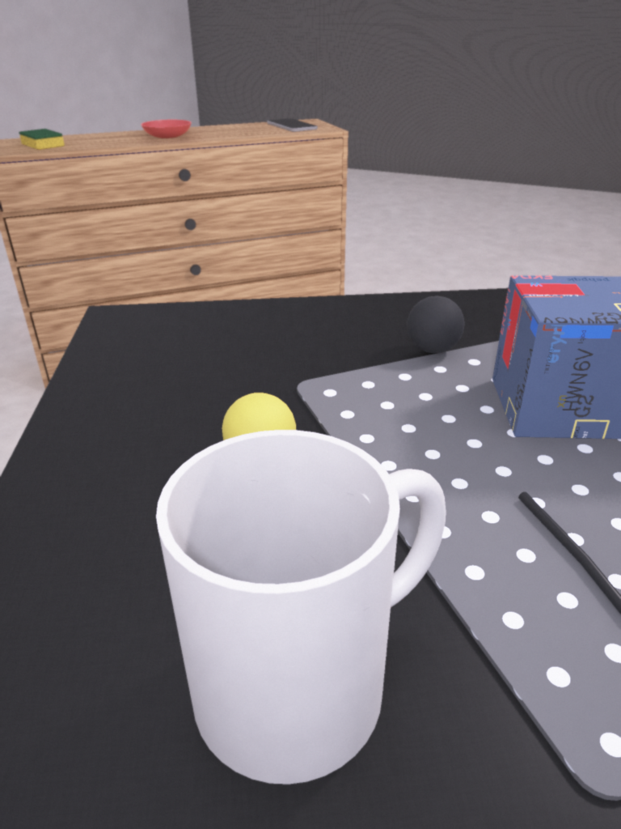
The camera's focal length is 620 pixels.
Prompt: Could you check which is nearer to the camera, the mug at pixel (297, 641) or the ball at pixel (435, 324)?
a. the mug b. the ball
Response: a

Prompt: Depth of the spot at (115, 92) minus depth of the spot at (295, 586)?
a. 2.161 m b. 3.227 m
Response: b

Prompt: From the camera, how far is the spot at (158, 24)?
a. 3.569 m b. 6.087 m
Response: a

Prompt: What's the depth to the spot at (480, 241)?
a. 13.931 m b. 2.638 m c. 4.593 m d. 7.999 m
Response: b

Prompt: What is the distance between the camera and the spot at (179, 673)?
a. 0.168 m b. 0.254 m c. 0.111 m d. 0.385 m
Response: b

